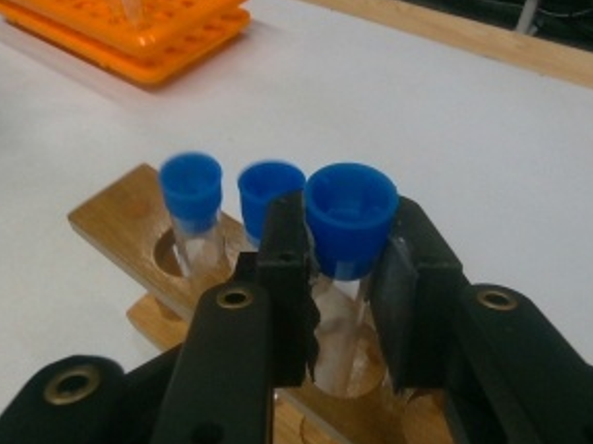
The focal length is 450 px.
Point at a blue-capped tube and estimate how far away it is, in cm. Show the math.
Pixel: (352, 197)
Endpoints: (351, 164), (351, 395)
Apparent span = 395 - 164 = 231 px
Physical span ≈ 4.8 cm
Depth = focal length · physical span / apparent span = 450 · 4.8 / 231 = 9.4 cm
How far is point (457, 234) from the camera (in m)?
0.253
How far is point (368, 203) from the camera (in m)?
0.089
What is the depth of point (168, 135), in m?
0.317
